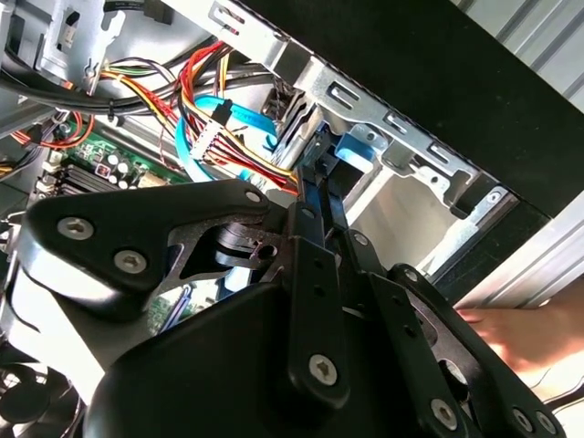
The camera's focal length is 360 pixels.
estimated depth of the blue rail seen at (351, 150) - 146 millimetres
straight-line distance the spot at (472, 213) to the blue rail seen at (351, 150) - 61 millimetres
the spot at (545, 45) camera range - 278 millimetres
